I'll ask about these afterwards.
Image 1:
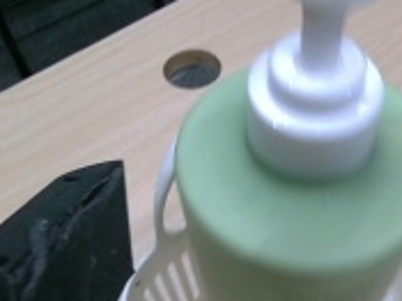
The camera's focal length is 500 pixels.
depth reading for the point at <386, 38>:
0.445 metres
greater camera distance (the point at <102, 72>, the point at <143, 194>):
the point at <102, 72>
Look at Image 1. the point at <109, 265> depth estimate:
0.090 metres
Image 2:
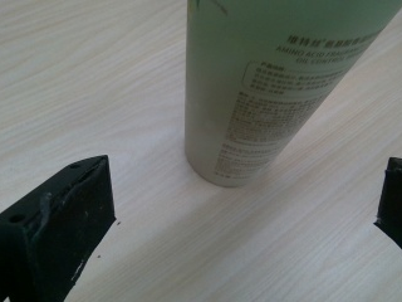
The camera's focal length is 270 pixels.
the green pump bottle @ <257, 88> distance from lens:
0.107 metres
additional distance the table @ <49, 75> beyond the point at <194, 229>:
0.050 metres
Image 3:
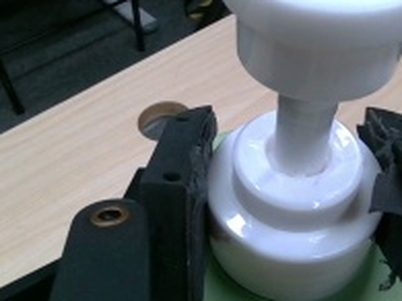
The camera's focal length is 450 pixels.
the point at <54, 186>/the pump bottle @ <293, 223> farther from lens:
the point at <54, 186>
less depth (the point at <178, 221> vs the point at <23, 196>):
the point at <178, 221>
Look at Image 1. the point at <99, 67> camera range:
0.450 metres
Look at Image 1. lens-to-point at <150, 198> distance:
0.361 metres
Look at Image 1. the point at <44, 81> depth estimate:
0.445 metres
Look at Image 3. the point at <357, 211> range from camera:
0.084 metres
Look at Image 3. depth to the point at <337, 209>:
0.080 metres
